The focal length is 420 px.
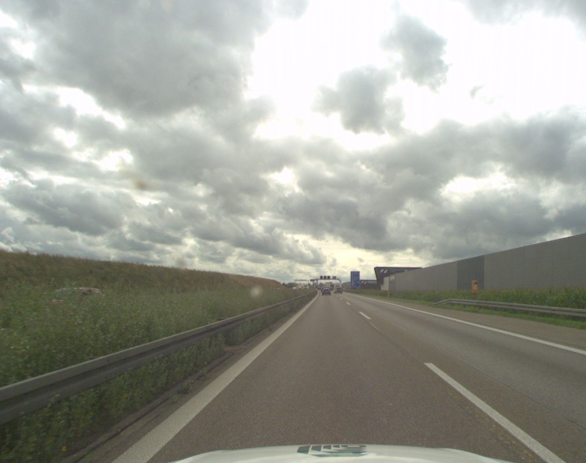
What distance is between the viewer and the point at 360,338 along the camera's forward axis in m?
12.2

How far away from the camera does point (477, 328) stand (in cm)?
1432

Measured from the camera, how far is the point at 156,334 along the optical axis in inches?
256

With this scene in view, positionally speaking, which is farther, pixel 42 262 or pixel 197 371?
pixel 42 262

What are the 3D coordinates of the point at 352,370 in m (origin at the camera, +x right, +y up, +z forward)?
(1.10, -2.50, 7.40)

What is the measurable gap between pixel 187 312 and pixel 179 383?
65.5 inches

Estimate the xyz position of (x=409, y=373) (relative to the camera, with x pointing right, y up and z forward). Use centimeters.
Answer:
(205, -243, 702)

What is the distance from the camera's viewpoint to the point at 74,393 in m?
4.28

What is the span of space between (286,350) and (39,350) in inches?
259

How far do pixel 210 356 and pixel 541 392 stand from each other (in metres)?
6.26

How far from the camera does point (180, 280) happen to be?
7336cm

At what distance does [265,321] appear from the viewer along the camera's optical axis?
1623 cm

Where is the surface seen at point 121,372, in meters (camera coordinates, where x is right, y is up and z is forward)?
(-2.13, -1.74, 5.29)

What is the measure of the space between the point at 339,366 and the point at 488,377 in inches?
107

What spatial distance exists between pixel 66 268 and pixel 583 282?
147 feet

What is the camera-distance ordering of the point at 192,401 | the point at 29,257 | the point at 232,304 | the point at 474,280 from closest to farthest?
the point at 192,401 < the point at 232,304 < the point at 474,280 < the point at 29,257

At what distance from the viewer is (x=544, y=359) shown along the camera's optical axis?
313 inches

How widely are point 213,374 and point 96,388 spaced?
2.84 meters

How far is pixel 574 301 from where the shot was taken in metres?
22.1

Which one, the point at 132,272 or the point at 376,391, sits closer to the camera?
the point at 376,391

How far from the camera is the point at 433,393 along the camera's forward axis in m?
5.60

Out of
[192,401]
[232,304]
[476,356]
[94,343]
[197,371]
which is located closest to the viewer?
[94,343]
